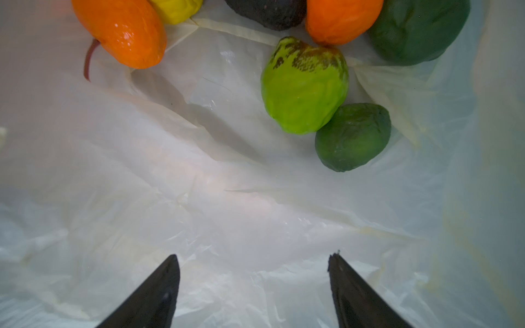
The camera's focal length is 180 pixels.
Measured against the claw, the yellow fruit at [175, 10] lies left.
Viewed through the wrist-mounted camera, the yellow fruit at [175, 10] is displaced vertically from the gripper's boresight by 121 millimetres up.
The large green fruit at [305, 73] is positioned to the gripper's right.
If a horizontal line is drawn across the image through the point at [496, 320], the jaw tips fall above it.
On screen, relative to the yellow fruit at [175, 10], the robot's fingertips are lower.
